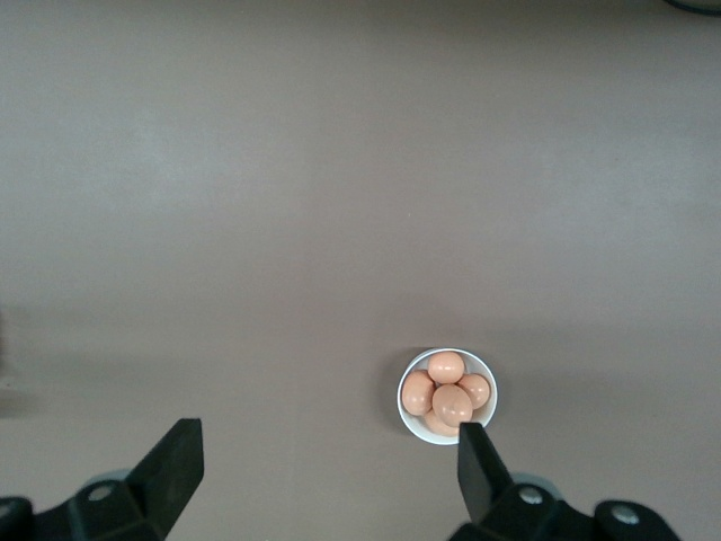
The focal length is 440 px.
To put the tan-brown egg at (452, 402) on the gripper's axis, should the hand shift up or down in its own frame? down
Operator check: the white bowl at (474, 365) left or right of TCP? right
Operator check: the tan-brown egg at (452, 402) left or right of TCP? right
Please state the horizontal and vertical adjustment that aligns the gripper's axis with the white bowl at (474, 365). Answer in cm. 15.1 right and 9.7 down
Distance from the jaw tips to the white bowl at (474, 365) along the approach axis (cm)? 35.8
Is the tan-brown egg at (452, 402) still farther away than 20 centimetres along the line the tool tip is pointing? Yes
